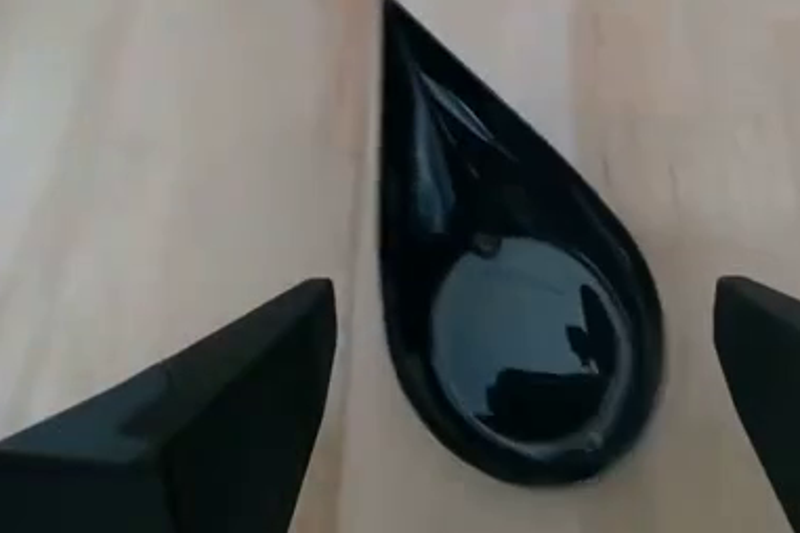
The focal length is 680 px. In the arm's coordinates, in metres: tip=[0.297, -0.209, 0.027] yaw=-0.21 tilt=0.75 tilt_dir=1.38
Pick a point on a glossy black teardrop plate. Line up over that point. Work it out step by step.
Glossy black teardrop plate: at (507, 334)
Where the gripper would land: (522, 351)
Gap right in the image ≈ -0.004 m
Gap up in the image ≈ 0.003 m
Image right, in the arm's axes = (cos(yaw), sin(yaw)) = (cos(-0.21), sin(-0.21)) = (0.978, -0.208)
Image up, in the arm's axes = (-sin(yaw), cos(yaw)) = (0.208, 0.978)
Move = gap right × image right + gap up × image up = -0.004 × (0.978, -0.208) + 0.003 × (0.208, 0.978) = (-0.003, 0.004) m
New position = tip + move = (0.297, -0.209) + (-0.003, 0.004) = (0.294, -0.205) m
Distance to move = √((-0.003)² + 0.004²) = 0.005 m
Lined up already (within 0.02 m)? 0.005 < 0.02, so yes
